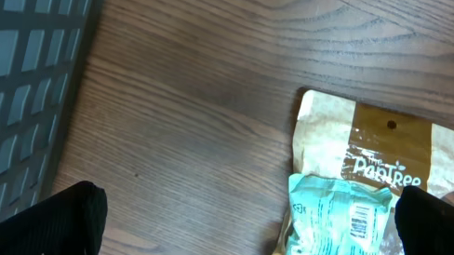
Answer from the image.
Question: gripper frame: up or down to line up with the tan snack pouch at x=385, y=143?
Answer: down

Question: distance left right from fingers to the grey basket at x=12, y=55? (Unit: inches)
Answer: 5.0in left

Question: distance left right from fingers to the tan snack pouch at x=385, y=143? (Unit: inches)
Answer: 4.4in right

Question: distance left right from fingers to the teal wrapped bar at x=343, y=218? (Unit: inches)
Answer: 3.0in right

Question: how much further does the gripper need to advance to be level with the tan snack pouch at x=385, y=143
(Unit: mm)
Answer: ~130mm

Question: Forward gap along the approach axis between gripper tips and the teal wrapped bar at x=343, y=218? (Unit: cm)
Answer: ~9.7cm

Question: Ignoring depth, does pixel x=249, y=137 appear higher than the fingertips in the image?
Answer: yes

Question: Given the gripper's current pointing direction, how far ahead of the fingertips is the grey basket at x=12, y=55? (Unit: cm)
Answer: ~8.3cm

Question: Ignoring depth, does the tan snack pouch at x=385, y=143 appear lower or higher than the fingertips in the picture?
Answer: higher

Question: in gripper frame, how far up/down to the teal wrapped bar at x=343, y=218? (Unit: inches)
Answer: 4.7in down

